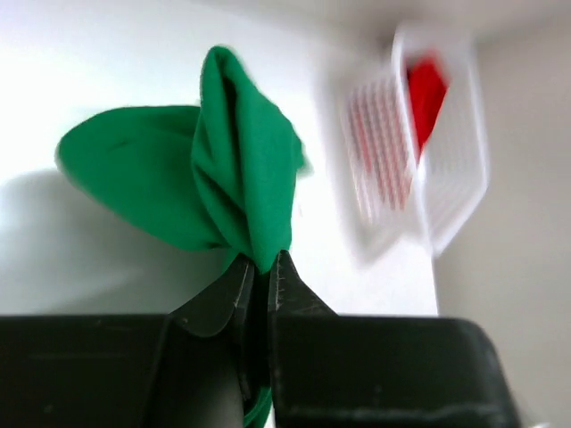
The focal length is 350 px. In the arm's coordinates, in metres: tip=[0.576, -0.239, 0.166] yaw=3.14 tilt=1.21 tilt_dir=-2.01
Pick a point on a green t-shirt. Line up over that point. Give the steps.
Green t-shirt: at (233, 168)
Going straight down, the gripper lands at: (120, 258)
Offset right in the picture ≈ -0.011 m (as if seen from straight overhead; perspective puts the point's pixel right of the landing spot)
Offset up in the picture ≈ 0.038 m
Picture right, in the arm's axes = (cos(yaw), sin(yaw)) = (cos(3.14), sin(3.14)) = (-1.000, 0.002)
Picture up, in the arm's axes = (-sin(yaw), cos(yaw)) = (-0.002, -1.000)
Move = offset right × picture right + offset up × picture up = -0.011 × (-1.000, 0.002) + 0.038 × (-0.002, -1.000) = (0.011, -0.038) m
Goal = tip + move = (0.576, -0.239) + (0.011, -0.038) = (0.587, -0.277) m
Distance to move = √(0.011² + (-0.038)²) = 0.040 m
Lined up already (within 0.02 m)? 0.040 ≥ 0.02, so no
